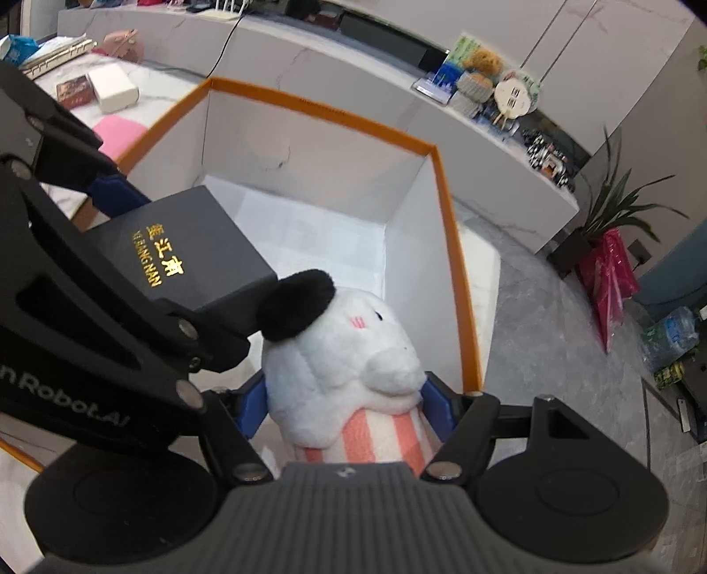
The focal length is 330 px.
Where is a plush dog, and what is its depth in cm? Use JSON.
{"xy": [344, 375], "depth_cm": 11.0}
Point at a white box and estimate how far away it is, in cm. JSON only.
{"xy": [114, 90], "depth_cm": 31.2}
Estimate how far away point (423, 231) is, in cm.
25.5
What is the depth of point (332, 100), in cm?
115.4
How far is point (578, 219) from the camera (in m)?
1.222
